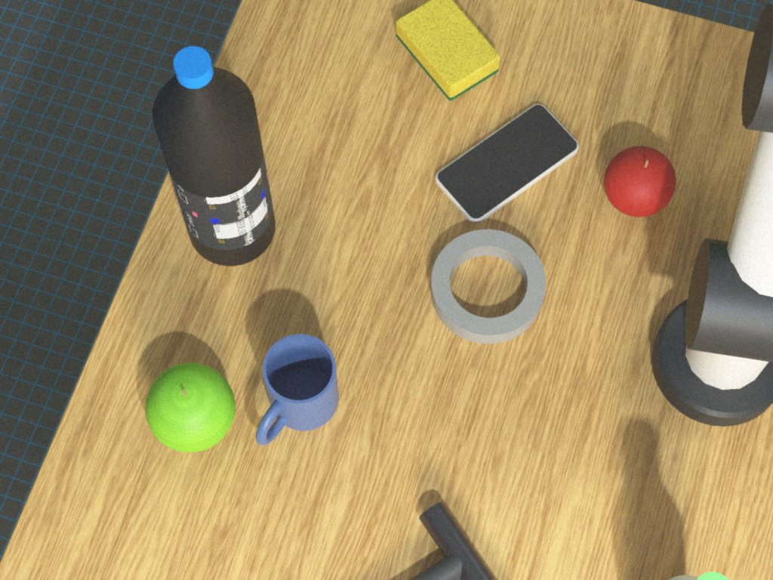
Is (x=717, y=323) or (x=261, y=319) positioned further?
(x=261, y=319)

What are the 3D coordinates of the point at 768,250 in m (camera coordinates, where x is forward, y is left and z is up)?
(1.125, -0.310, 0.032)

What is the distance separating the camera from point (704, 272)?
3.853ft

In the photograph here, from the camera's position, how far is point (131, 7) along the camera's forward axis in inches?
99.59

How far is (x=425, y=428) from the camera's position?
4.327ft

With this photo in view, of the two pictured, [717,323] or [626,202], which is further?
[626,202]

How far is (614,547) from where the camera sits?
1.276 meters

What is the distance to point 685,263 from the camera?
54.48 inches

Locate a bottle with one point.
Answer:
(215, 159)

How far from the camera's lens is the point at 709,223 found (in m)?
1.400

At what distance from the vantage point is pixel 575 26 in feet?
4.883

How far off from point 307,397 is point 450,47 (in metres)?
0.399

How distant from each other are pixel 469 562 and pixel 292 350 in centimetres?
25.2

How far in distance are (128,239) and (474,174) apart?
108.1 cm

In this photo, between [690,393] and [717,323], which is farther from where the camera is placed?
[690,393]

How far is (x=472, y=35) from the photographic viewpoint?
1.449 metres

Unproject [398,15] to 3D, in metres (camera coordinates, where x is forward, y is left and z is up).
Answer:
(1.493, -0.013, 0.295)

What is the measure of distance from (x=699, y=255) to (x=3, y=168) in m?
1.525
